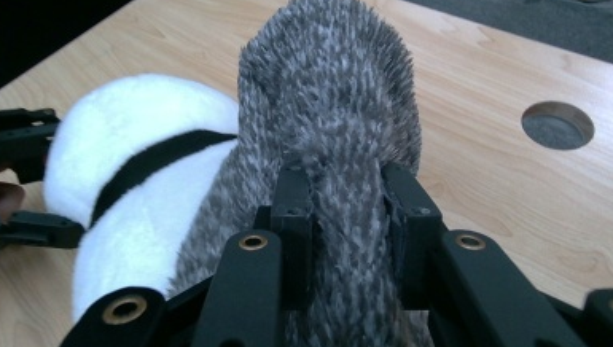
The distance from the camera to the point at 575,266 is 215 mm.
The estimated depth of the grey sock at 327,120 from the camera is 99 mm.
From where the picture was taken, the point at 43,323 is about 267 mm away.
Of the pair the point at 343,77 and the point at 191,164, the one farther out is the point at 191,164.
